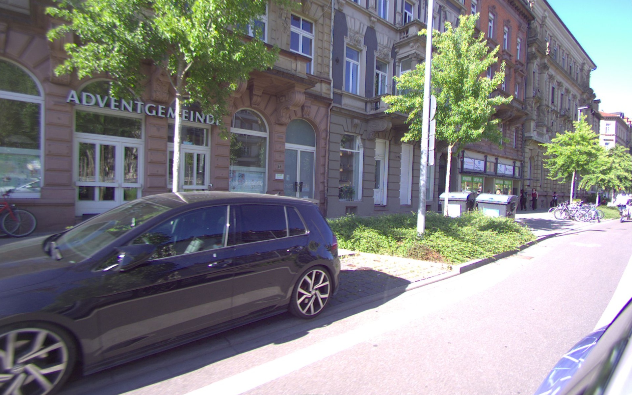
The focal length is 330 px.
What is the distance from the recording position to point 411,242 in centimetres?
751

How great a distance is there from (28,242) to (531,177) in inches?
1263

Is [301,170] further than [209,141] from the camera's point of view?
Yes

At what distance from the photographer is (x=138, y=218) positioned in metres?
2.90

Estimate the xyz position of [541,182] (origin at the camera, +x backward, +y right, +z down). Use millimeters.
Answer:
(-32342, 22788, -1052)

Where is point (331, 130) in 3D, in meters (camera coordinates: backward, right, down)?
(-14.40, 0.85, -2.67)

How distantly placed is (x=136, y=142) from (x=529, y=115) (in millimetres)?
32367

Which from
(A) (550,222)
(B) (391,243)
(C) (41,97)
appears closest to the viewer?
(B) (391,243)

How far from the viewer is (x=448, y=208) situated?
12.5 metres

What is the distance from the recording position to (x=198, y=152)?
11.0 meters

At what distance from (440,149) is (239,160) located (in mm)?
12377

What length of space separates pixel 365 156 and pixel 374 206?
2437mm

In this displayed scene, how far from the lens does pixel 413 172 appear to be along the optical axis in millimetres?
18620

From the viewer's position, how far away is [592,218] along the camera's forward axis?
19.0 metres

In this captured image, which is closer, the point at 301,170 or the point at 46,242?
the point at 46,242

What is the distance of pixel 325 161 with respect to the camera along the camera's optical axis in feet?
46.4

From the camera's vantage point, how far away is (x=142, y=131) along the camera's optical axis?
32.2ft

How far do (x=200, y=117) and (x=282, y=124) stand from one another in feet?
10.7

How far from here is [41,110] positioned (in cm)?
825

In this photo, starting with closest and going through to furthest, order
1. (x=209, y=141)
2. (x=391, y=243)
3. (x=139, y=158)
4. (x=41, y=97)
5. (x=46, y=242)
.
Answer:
(x=46, y=242), (x=391, y=243), (x=41, y=97), (x=139, y=158), (x=209, y=141)

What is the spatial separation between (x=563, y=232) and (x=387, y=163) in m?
7.98

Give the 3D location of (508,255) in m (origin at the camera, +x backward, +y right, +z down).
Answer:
(-8.44, 5.08, 1.53)

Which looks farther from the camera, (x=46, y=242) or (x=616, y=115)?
(x=616, y=115)
